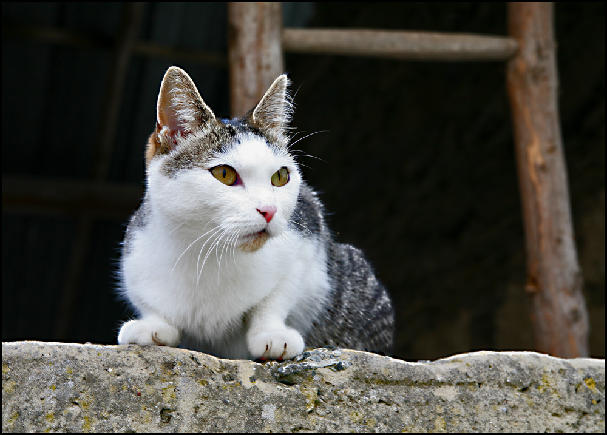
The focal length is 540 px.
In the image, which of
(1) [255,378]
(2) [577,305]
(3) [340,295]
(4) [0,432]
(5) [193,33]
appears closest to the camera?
(4) [0,432]

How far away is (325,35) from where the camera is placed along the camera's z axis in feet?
11.4

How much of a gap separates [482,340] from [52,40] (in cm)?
503

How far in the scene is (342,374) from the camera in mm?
1573

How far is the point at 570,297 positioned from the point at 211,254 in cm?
259

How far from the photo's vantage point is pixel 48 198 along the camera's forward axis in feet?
19.9

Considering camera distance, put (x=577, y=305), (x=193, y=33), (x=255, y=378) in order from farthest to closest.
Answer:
(x=193, y=33), (x=577, y=305), (x=255, y=378)

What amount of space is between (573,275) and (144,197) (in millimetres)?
2721

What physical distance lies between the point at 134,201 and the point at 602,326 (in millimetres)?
4956

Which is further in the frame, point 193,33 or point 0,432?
point 193,33

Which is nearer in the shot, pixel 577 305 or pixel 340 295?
pixel 340 295

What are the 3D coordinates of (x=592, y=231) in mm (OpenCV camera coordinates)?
(2465, 119, 4641)

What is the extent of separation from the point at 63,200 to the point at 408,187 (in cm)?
388

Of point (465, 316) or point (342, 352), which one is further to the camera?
point (465, 316)

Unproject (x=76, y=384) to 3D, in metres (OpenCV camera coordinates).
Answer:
(-0.56, 0.41, 1.35)

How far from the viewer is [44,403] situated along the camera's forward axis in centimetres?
132

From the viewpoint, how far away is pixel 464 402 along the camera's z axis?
1.63 metres

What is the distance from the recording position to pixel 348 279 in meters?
2.10

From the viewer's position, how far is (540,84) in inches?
143

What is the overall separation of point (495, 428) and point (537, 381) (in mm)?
224

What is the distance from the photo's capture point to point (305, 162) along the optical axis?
608 cm

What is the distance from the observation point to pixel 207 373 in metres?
1.48

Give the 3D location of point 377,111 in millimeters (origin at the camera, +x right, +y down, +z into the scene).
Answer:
(805, -1153, 5945)
